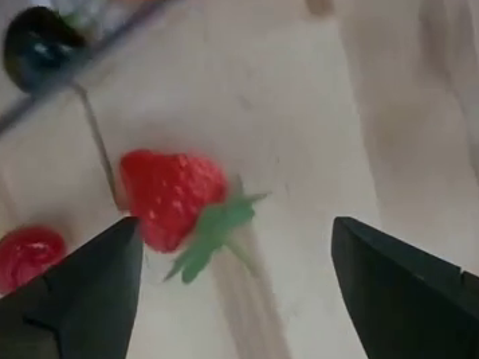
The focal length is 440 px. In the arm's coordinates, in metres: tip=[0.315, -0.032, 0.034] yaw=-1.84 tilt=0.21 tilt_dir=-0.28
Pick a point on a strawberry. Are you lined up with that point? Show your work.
Strawberry: at (171, 198)
Going straight down, the gripper lands at: (238, 197)
Error right in the picture ~ -0.021 m
Error up in the picture ~ 0.006 m
Picture right, in the arm's axes = (cos(yaw), sin(yaw)) = (cos(-1.84), sin(-1.84)) = (-0.266, -0.964)
Picture up, in the arm's axes = (-sin(yaw), cos(yaw)) = (0.964, -0.266)
Move = error right * picture right + error up * picture up = -0.021 * (-0.266, -0.964) + 0.006 * (0.964, -0.266) = (0.011, 0.019) m
Goal = tip + move = (0.315, -0.032) + (0.011, 0.019) = (0.326, -0.013) m
Length of the move = sqrt(0.011**2 + 0.019**2) = 0.022 m
Lined up (within 0.02 m)? 0.022 >= 0.02, so no
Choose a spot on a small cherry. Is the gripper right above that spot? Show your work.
Small cherry: at (27, 256)
Going straight down, the gripper lands at: (238, 197)
Error right in the picture ~ -0.067 m
Error up in the picture ~ -0.014 m
Picture right, in the arm's axes = (cos(yaw), sin(yaw)) = (cos(-1.84), sin(-1.84)) = (-0.266, -0.964)
Picture up, in the arm's axes = (-sin(yaw), cos(yaw)) = (0.964, -0.266)
Move = error right * picture right + error up * picture up = -0.067 * (-0.266, -0.964) + (-0.014) * (0.964, -0.266) = (0.004, 0.068) m
Goal = tip + move = (0.315, -0.032) + (0.004, 0.068) = (0.319, 0.036) m
Length of the move = sqrt(0.004**2 + 0.068**2) = 0.068 m
Lined up (within 0.02 m)? 0.068 >= 0.02, so no
